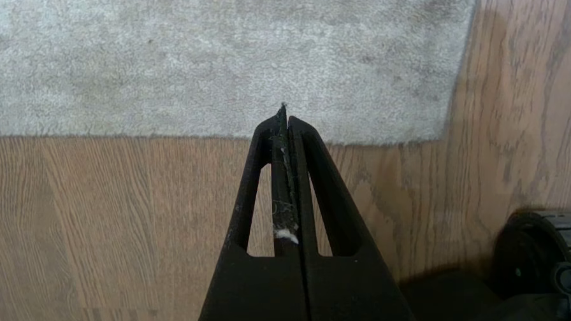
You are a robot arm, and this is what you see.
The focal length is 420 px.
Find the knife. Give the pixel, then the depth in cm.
not in view

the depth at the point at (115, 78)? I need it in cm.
44.1

